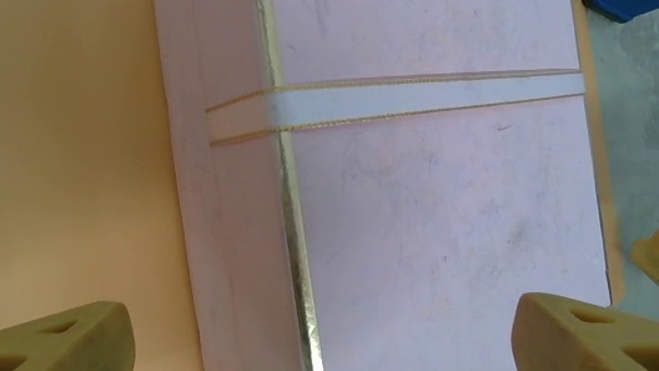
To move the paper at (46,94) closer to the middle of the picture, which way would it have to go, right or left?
Right
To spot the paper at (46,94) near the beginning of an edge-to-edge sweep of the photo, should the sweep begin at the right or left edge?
Left
